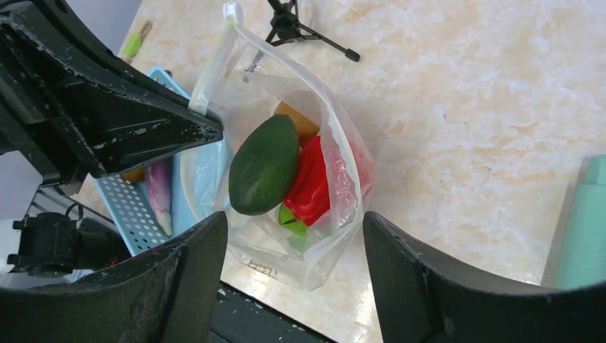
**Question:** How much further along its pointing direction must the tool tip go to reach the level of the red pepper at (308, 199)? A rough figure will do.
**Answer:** 6 centimetres.

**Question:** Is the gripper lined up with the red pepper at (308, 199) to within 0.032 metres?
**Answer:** nope

